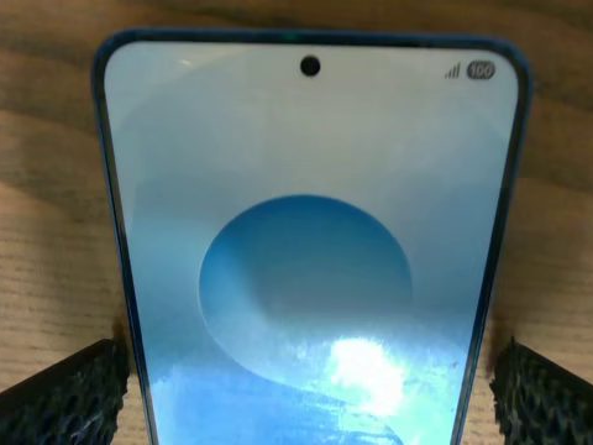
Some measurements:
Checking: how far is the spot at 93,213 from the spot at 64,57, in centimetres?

3.1 cm

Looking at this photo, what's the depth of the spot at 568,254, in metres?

0.086 m

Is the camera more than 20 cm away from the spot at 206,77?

no

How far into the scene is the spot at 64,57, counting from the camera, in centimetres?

7.6 cm

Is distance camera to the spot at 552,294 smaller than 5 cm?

no

